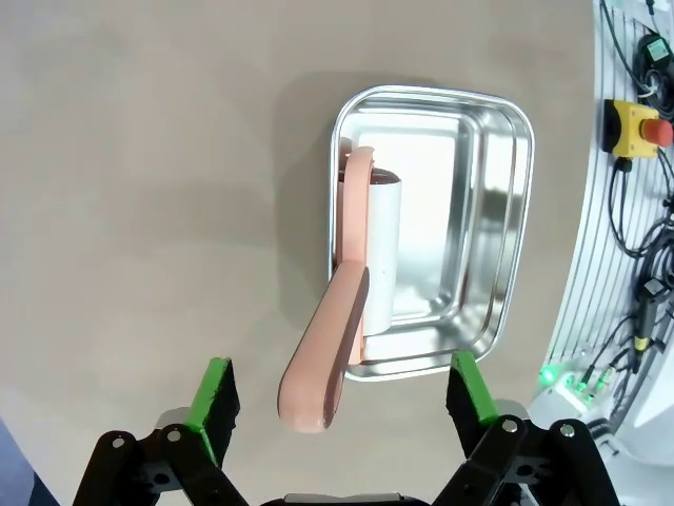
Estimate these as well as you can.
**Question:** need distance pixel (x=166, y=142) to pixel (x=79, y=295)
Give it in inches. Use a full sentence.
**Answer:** A straight line from pixel (x=166, y=142) to pixel (x=79, y=295) would be 5 inches long.

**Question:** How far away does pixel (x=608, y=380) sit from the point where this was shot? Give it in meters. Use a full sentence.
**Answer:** Measured from the camera, pixel (x=608, y=380) is 0.54 meters away.

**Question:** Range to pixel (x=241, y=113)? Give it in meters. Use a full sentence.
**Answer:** Pixel (x=241, y=113) lies at roughly 0.22 meters from the camera.

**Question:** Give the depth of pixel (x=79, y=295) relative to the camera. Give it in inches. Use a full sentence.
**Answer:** The depth of pixel (x=79, y=295) is 10 inches.

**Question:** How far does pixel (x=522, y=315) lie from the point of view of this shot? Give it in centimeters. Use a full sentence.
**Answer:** In camera coordinates, pixel (x=522, y=315) has a depth of 33 centimeters.

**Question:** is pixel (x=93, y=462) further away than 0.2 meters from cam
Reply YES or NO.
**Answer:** NO.

